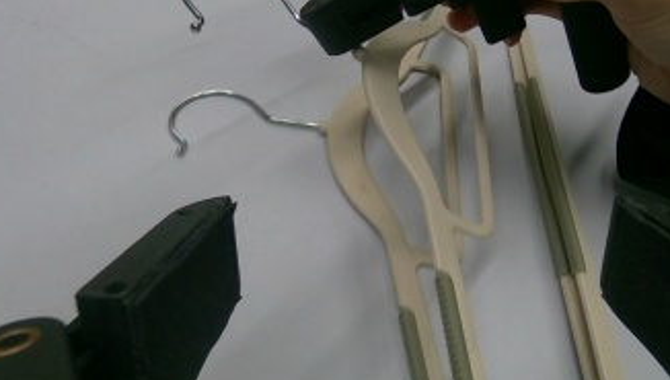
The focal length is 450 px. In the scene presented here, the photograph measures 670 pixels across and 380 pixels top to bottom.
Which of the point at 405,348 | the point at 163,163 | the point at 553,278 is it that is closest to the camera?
the point at 405,348

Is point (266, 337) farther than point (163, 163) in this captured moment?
No

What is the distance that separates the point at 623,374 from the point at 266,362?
0.14 meters

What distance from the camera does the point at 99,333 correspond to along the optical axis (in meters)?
0.06

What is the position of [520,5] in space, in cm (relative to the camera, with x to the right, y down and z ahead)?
(7.9, -7.9, 18.4)

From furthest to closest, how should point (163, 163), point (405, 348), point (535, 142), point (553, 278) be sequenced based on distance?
point (535, 142) → point (163, 163) → point (553, 278) → point (405, 348)

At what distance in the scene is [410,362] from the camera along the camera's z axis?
0.17 meters

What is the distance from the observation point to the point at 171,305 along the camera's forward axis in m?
0.07

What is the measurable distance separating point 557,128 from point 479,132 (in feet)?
0.18

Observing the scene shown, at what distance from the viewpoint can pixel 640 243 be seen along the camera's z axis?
0.08 meters

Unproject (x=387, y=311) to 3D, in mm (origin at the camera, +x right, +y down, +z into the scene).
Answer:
(22, 49, 180)

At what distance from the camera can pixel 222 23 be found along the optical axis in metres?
0.30

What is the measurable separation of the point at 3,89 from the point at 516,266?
10.69 inches

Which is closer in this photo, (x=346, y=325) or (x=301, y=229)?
(x=346, y=325)

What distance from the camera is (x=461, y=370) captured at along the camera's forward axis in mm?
163

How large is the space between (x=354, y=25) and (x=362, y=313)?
0.398 ft

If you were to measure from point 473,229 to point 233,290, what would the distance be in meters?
0.14

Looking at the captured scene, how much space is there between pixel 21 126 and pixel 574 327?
271mm

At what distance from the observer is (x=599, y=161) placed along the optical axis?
0.25 metres

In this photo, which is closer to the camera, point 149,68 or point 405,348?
point 405,348

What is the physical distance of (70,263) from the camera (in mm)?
183

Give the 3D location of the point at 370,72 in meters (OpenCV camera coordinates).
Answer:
(0.017, -0.054, 0.206)

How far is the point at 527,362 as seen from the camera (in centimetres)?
17.0
